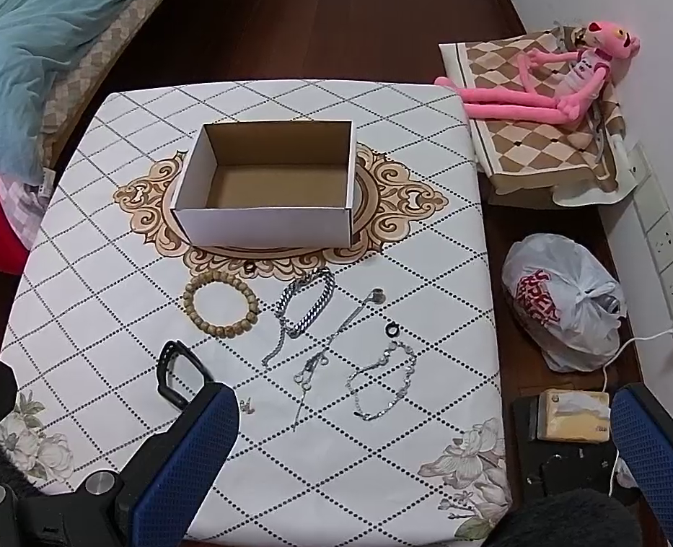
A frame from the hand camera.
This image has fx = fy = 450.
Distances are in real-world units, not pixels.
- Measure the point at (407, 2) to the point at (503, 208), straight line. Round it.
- 42 inches
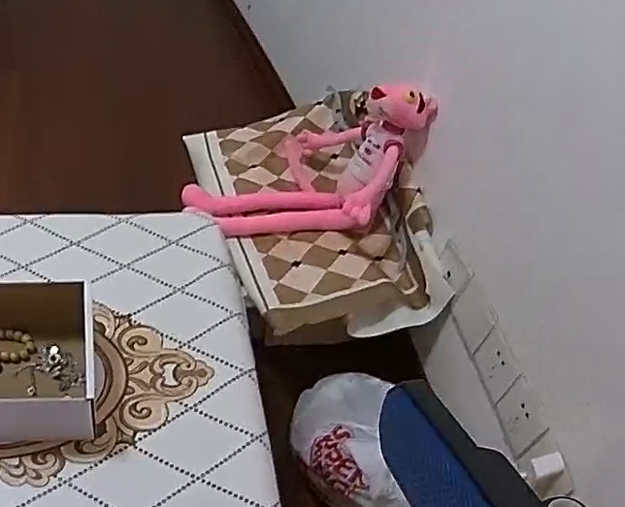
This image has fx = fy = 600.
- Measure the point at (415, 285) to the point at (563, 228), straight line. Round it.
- 13 inches
